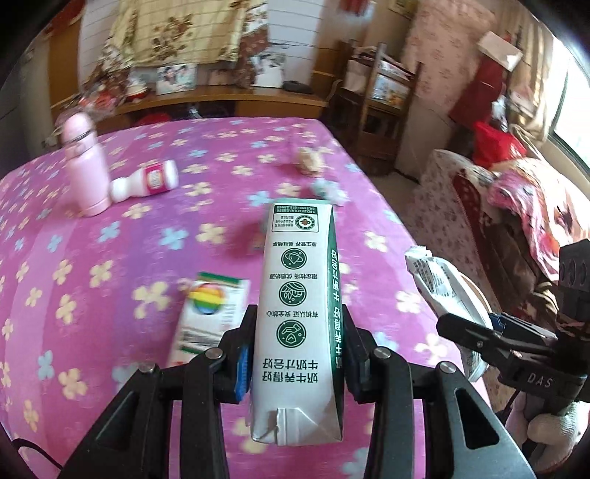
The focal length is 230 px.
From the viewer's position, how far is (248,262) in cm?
26.3

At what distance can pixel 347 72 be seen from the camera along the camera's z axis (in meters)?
1.17

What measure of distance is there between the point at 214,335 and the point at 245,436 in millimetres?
96

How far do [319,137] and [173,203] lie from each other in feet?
1.48

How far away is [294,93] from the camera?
1.24m

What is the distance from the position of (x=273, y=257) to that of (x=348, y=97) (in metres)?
1.54

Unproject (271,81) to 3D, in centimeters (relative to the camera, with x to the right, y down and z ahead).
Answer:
(-15.9, -118.0, 122.0)

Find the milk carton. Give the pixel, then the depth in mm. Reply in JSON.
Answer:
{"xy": [301, 313], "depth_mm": 88}

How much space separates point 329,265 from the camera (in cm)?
10.2

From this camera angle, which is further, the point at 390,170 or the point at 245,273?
the point at 390,170

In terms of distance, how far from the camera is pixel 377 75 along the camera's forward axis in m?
0.96

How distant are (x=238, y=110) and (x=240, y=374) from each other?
4.623ft

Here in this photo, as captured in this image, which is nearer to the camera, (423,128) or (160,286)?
(160,286)

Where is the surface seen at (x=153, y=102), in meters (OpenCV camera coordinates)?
(-0.805, -0.866, 0.893)

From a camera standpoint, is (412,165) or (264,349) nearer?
(264,349)

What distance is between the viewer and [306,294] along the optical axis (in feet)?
0.30

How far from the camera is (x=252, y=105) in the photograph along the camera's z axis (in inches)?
44.01

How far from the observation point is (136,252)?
0.780ft
